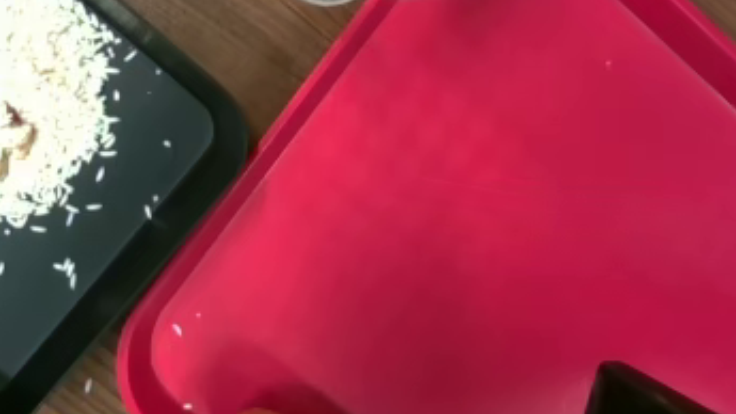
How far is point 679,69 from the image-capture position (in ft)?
1.16

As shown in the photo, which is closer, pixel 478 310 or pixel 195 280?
pixel 195 280

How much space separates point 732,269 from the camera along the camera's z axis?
1.269 feet

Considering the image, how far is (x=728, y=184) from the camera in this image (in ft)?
1.23

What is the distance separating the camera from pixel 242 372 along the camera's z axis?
32.3 cm

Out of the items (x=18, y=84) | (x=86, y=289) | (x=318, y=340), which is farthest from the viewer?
(x=318, y=340)

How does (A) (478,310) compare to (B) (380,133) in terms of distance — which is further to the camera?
(A) (478,310)

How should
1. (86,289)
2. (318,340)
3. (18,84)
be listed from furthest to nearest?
(318,340)
(86,289)
(18,84)

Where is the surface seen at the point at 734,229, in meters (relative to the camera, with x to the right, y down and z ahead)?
(0.181, 0.010, 0.382)

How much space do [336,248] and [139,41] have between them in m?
0.13

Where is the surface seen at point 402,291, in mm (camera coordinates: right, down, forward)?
(14, 39, 337)

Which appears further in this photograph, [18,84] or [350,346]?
[350,346]

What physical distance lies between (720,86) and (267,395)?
0.26 metres

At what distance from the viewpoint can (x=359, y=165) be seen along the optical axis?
318mm

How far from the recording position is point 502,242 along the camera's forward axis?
0.35 meters

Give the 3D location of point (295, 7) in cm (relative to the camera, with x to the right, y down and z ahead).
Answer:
(-3.2, -8.7, 29.7)

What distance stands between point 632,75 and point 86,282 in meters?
0.27

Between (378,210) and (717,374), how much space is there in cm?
20.6

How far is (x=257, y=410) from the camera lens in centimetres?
31.4

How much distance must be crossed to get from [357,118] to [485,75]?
2.48 inches

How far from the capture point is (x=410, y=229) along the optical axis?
0.33 metres

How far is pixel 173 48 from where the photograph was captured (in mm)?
285
